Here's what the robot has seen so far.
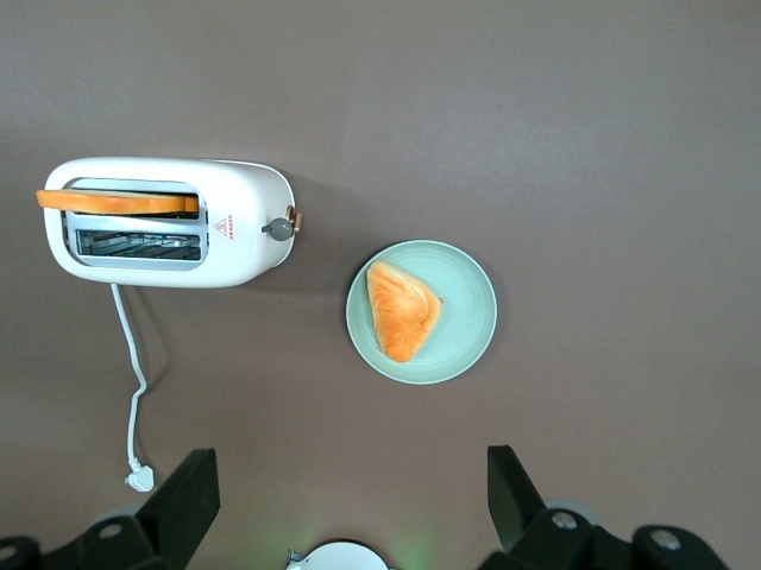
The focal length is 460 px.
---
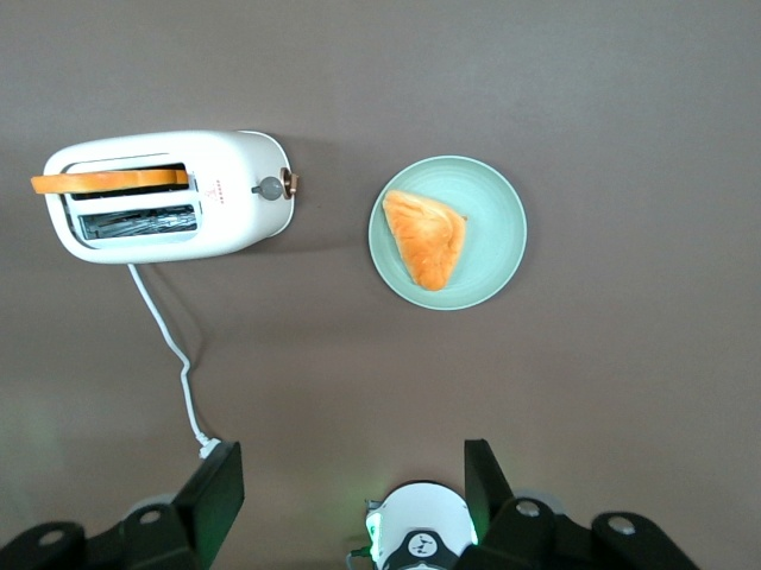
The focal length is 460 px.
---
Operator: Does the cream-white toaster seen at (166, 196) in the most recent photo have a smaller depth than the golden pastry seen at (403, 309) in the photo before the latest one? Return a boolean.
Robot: true
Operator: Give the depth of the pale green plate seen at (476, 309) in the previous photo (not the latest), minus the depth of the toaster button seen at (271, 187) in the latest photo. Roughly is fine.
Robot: 15 centimeters
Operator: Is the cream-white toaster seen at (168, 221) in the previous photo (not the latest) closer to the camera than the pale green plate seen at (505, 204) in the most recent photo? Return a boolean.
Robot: true
